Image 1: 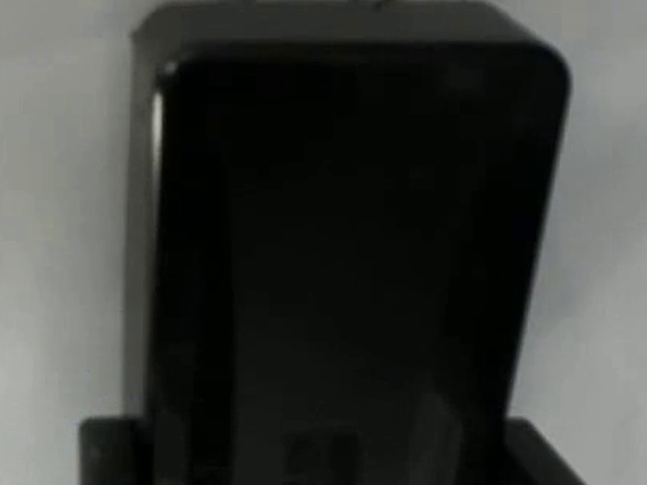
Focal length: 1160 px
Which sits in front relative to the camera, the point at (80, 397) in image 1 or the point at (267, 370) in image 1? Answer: point at (267, 370) in image 1
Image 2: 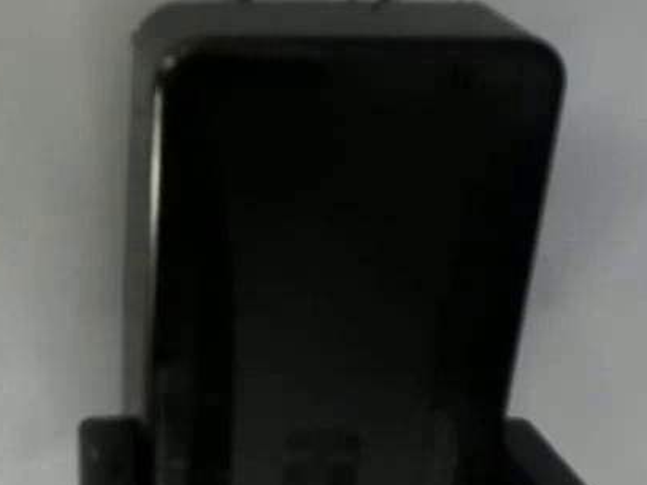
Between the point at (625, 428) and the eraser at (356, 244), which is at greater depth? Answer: point at (625, 428)
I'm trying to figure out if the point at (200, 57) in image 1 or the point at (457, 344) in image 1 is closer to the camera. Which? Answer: point at (200, 57) in image 1
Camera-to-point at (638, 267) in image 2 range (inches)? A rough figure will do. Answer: 8
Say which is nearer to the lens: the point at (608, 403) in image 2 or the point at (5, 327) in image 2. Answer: point at (5, 327) in image 2
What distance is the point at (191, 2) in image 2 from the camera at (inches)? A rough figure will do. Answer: 6
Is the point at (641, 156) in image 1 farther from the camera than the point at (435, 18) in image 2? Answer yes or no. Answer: Yes.
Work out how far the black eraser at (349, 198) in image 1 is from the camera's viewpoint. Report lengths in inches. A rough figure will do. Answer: 6
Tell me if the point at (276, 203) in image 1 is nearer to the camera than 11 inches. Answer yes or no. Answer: Yes.
